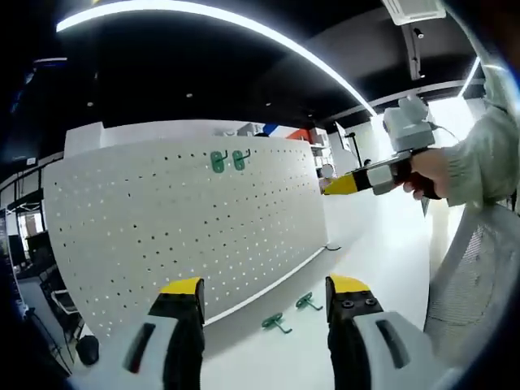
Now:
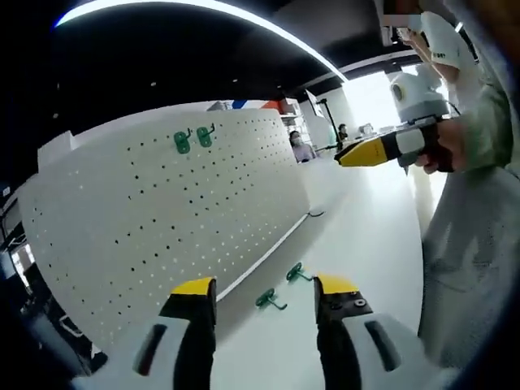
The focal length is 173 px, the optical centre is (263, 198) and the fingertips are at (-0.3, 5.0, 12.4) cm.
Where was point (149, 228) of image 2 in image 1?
[173, 236]
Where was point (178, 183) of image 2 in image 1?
[208, 199]
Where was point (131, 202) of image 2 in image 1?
[159, 209]
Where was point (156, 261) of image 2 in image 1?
[173, 267]
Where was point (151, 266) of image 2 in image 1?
[167, 271]
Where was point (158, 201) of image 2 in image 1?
[186, 213]
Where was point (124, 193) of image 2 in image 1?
[154, 199]
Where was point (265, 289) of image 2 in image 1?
[273, 312]
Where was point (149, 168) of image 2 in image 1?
[182, 180]
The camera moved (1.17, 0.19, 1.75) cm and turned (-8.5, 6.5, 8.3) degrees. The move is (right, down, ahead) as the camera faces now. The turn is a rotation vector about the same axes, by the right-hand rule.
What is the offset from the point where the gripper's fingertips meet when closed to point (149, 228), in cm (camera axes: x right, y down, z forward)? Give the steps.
Match in image 1: (173, 236)
Lens distortion: too large to triangulate
Depth by eye ≈ 23.2 cm
Right of the camera ≈ -18.4 cm
Down from the camera ≈ 4.8 cm
From the fingertips = (right, down, depth) - fingertips = (-18.4, 4.8, 23.2) - (-0.3, 5.0, 12.4) = (-18.1, -0.2, 10.8) cm
If I closed now, would that point be between the fingertips? no
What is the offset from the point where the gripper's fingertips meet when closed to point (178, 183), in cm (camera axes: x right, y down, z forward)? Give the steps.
Match in image 1: (208, 199)
Lens distortion: small
Corrected for the turn = (208, 199) rotated by (8.5, -6.5, -8.3) degrees = (184, 183)
Parallax in x = 184 - 178 = 6 px, too small to triangulate
Depth by eye ≈ 27.6 cm
Right of the camera ≈ -15.0 cm
Down from the camera ≈ -2.7 cm
From the fingertips = (right, down, depth) - fingertips = (-15.0, -2.7, 27.6) - (-0.3, 5.0, 12.4) = (-14.7, -7.7, 15.2) cm
If I closed now, would that point be between the fingertips? no
